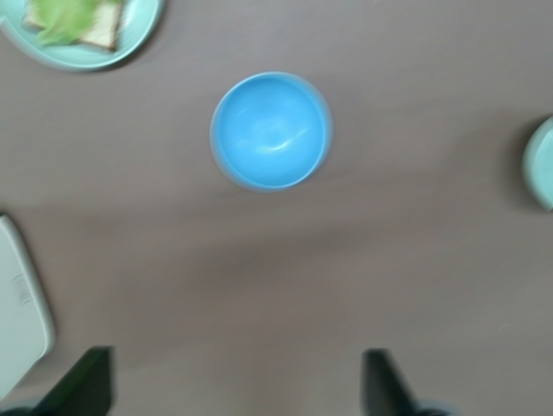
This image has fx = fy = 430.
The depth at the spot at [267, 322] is 616 mm.
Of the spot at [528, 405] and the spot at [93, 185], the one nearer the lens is the spot at [93, 185].
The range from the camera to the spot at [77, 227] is 568 mm.
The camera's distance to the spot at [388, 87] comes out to 539 mm.
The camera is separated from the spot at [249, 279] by 597 mm.
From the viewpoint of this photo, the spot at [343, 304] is 613 mm away.
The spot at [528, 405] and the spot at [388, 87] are 537 mm apart.
